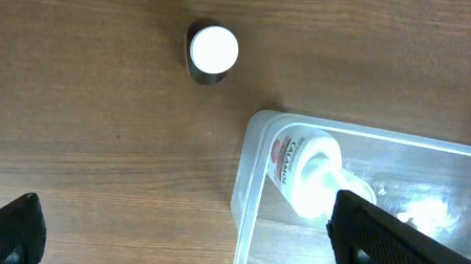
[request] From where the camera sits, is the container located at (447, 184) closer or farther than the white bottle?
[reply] farther
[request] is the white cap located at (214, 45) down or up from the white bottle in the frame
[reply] up
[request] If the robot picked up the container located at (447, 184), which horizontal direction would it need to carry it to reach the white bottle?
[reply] left
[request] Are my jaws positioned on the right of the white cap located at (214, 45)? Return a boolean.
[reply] false
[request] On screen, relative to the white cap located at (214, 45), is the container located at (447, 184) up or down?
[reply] down
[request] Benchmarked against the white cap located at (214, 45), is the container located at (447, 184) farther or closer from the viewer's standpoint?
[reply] farther
